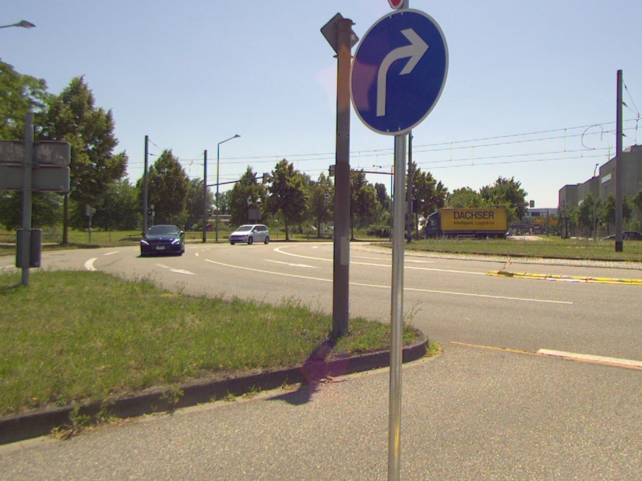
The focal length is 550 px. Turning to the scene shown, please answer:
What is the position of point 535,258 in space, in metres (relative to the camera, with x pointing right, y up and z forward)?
(7.65, -0.62, 19.20)

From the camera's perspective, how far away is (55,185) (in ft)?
38.3

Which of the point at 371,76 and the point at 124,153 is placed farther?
the point at 124,153

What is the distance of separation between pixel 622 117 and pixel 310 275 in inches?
789

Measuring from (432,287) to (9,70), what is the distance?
38.0 m

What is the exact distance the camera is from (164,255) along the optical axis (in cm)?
2396

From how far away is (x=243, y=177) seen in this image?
72307 mm

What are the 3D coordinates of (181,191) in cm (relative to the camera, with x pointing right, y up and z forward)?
(-1558, 540, 6306)

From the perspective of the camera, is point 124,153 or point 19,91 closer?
point 19,91

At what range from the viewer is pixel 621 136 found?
26135mm

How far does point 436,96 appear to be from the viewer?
2528 mm

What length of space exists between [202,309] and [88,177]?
116 feet

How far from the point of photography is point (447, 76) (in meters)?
2.49

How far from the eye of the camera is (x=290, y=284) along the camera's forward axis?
13.0 metres

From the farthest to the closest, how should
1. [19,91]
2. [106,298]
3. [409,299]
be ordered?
1. [19,91]
2. [409,299]
3. [106,298]

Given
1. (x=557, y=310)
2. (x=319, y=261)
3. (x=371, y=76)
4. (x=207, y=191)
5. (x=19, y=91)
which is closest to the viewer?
(x=371, y=76)

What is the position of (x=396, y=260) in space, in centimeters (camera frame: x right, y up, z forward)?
(271, -69, 1938)

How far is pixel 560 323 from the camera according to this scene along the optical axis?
7.86 meters

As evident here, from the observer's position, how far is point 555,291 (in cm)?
1122

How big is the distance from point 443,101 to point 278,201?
62007mm

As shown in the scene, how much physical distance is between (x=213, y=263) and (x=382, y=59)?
55.1 feet

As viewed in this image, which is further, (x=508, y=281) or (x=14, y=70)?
(x=14, y=70)

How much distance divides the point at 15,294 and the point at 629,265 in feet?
54.1
